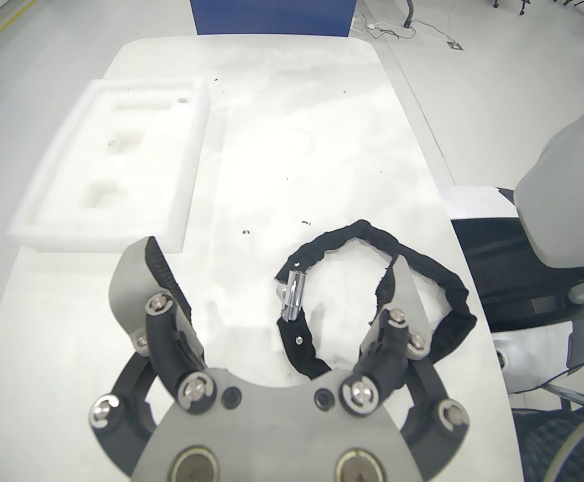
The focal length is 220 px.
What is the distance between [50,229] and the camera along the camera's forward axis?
0.242m

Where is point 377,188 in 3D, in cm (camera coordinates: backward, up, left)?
(-32.3, 8.5, -14.6)

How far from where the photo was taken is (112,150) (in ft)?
0.989

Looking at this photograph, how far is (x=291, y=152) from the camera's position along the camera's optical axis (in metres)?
0.346

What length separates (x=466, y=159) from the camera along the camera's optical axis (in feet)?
3.899

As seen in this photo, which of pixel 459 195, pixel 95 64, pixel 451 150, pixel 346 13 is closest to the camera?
pixel 346 13

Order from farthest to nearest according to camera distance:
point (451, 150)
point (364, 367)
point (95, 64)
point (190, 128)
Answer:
1. point (95, 64)
2. point (451, 150)
3. point (190, 128)
4. point (364, 367)

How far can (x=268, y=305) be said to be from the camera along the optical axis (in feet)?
0.815

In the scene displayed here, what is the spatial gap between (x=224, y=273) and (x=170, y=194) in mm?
118

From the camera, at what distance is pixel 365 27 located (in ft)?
5.703

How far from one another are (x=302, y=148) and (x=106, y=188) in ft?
0.932

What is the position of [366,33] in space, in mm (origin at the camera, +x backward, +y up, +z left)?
(-1698, 1763, -725)

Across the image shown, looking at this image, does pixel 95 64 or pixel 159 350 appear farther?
pixel 95 64

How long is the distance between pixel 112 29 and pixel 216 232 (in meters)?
2.587

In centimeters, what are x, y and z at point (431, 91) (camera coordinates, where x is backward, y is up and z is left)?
(-142.3, 105.6, -105.1)

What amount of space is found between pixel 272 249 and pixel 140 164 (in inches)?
8.40

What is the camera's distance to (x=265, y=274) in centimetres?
26.3

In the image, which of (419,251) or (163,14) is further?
(163,14)

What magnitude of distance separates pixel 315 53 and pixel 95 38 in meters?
2.280

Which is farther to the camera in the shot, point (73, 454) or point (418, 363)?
point (73, 454)

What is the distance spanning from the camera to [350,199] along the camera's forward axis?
31.3 cm

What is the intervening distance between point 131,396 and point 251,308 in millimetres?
178

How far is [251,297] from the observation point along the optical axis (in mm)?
251
